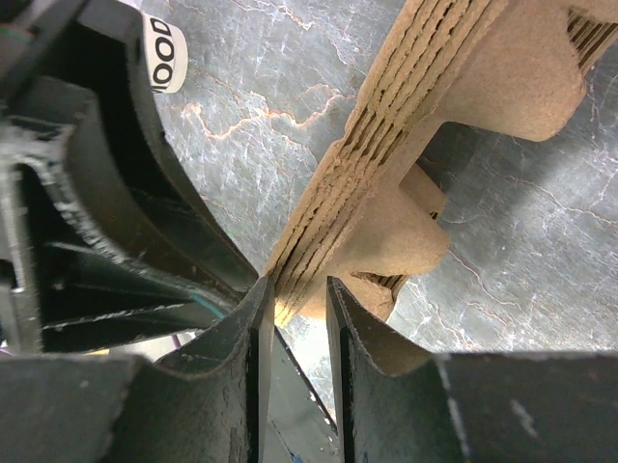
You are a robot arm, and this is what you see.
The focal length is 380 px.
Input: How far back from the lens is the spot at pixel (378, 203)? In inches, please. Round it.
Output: About 5 in.
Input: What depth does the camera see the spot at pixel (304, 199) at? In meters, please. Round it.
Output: Around 0.13 m.
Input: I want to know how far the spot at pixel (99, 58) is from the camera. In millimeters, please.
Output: Approximately 99 mm.
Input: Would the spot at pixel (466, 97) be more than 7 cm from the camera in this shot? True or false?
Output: True.
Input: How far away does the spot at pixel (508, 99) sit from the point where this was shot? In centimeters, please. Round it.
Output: I'd say 12 cm.
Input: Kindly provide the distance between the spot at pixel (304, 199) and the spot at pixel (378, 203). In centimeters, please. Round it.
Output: Estimated: 3 cm.
